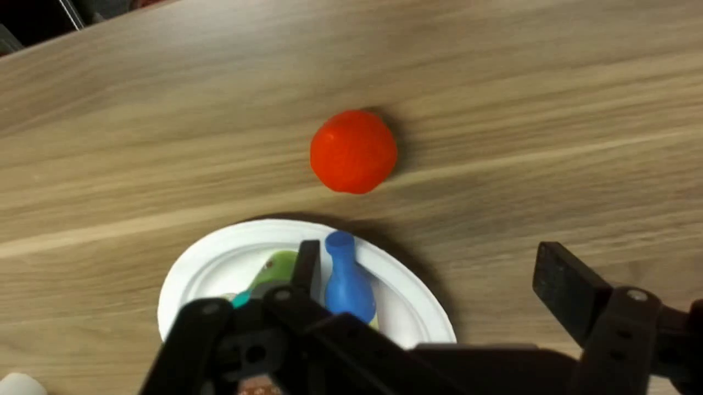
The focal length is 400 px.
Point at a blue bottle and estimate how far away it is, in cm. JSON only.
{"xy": [347, 292], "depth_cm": 24.1}
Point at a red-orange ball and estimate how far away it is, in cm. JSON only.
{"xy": [352, 147], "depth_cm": 19.3}
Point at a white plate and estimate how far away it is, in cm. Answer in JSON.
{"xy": [218, 265], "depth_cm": 28.3}
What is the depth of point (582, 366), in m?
0.08
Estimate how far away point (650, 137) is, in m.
0.21
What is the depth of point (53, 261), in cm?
31.8
